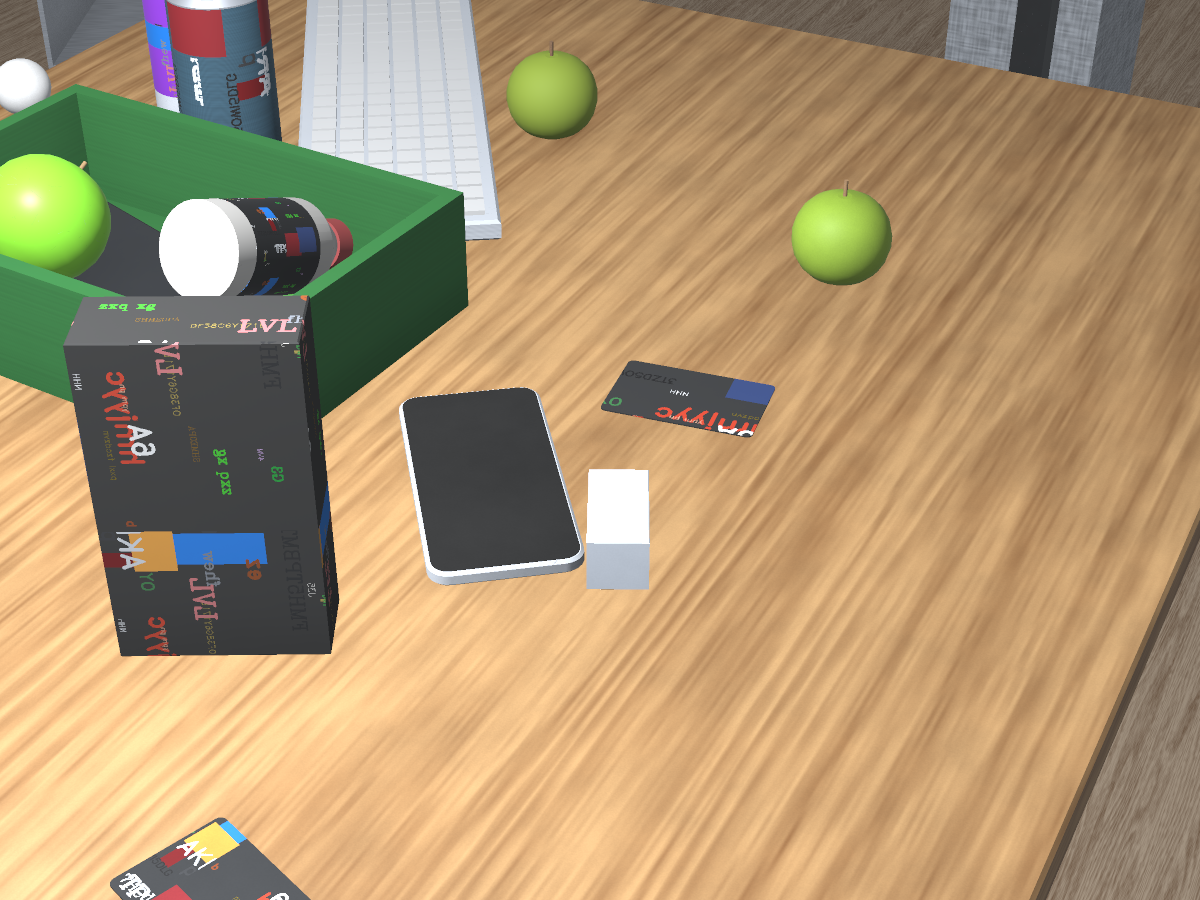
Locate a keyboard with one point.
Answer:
[402,96]

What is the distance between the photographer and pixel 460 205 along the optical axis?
1.078 m

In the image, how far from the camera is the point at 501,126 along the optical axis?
4.356 feet

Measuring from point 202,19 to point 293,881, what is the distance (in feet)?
2.136

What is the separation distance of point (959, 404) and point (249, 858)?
18.81 inches

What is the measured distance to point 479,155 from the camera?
1.257m

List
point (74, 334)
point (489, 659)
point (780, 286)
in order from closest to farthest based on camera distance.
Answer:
point (74, 334)
point (489, 659)
point (780, 286)

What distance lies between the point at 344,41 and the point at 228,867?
817 millimetres

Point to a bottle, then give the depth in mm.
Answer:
[249, 246], 996 mm

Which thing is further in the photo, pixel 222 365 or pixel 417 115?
pixel 417 115

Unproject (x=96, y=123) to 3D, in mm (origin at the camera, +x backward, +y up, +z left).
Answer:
(-1195, 208, 321)

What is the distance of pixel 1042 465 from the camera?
0.983 meters

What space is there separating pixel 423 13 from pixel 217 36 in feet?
0.938

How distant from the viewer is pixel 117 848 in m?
0.758

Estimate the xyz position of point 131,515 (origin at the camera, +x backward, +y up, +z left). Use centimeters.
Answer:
(-80.9, -2.8, 20.2)

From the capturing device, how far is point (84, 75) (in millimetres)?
1400

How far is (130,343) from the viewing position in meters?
0.761

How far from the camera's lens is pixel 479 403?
3.332ft

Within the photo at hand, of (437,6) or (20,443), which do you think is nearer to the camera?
(20,443)
